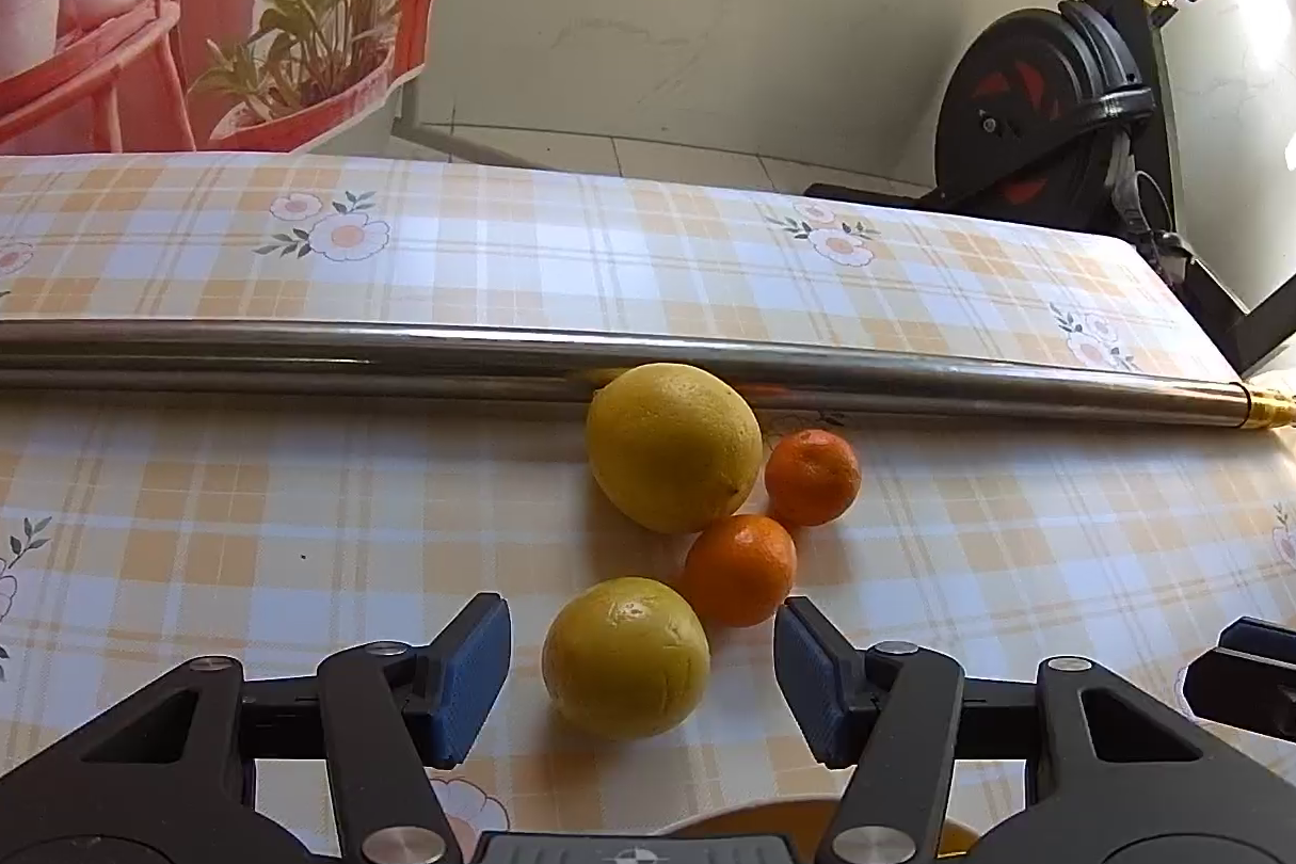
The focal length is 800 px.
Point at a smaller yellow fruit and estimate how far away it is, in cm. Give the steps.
Pixel: (627, 658)
Endpoints: (546, 687), (704, 632)
Apparent size = √((704 − 546)² + (687 − 632)²) = 167 px
True size ≈ 4.6 cm
Depth = focal length × true size / apparent size = 800 × 4.6 / 167 = 22.0 cm
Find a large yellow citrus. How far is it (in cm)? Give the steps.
Pixel: (672, 447)
Endpoints: (633, 368), (713, 522)
Apparent size = √((713 − 633)² + (522 − 368)²) = 174 px
True size ≈ 5.7 cm
Depth = focal length × true size / apparent size = 800 × 5.7 / 174 = 26.2 cm
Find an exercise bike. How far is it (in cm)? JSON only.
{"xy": [1059, 120], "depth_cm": 102.8}
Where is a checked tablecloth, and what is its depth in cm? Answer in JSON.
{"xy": [174, 514], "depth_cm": 24.0}
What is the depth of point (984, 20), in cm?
133.0
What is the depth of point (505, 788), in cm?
21.0
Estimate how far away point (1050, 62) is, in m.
1.061
